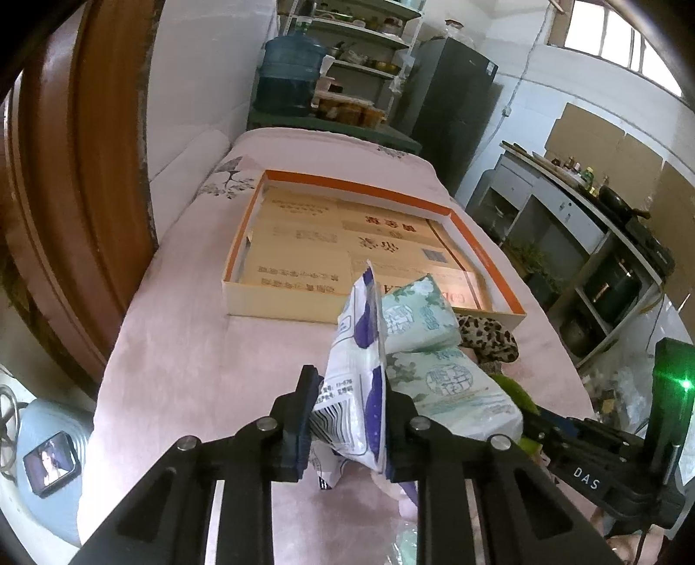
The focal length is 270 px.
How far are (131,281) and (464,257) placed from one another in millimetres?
393

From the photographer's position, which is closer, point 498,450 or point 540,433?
point 498,450

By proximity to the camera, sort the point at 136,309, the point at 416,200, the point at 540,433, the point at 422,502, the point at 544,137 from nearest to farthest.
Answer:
1. the point at 422,502
2. the point at 540,433
3. the point at 136,309
4. the point at 416,200
5. the point at 544,137

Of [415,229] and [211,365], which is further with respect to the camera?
[415,229]

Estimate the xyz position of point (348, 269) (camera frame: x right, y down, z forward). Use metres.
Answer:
(0.004, -0.033, 0.258)

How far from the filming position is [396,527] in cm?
11.7

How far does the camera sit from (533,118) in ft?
4.342

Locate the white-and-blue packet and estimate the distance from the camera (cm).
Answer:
[359, 361], 9.2 cm

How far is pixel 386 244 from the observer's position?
0.305 metres

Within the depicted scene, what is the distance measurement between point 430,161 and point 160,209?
2.381 meters

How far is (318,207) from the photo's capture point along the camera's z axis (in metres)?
0.335

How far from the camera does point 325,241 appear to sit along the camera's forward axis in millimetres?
279

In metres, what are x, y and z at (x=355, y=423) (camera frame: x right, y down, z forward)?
(0.003, 0.037, 0.077)

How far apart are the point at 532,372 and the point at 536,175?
4.486 ft

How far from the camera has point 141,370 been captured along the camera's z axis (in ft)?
0.465

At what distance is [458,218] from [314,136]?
1.491 feet

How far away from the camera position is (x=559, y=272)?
118.0 centimetres

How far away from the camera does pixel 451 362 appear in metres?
0.138
